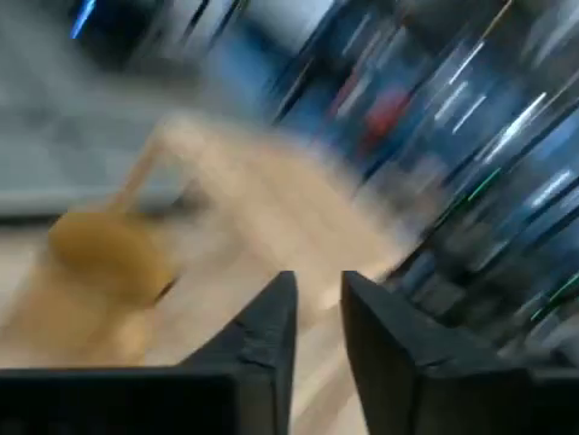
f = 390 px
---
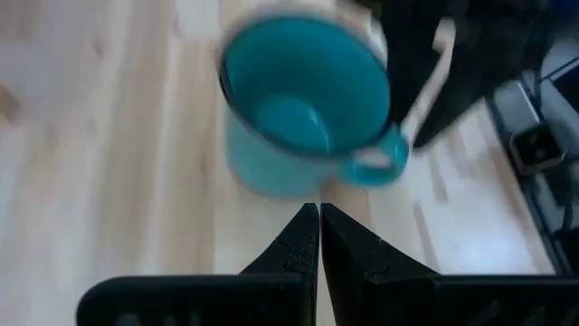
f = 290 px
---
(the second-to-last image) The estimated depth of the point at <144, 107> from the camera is 266.8 centimetres.
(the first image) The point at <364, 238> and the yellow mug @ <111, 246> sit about 28.3 centimetres from each other.
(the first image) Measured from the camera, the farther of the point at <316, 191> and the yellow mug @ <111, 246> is the point at <316, 191>.
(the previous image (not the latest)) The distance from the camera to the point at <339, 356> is 57.4 centimetres.
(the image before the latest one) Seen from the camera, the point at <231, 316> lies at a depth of 49.4 centimetres.
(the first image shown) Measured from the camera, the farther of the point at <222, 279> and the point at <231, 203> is the point at <222, 279>.
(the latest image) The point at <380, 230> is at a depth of 27.4 centimetres.
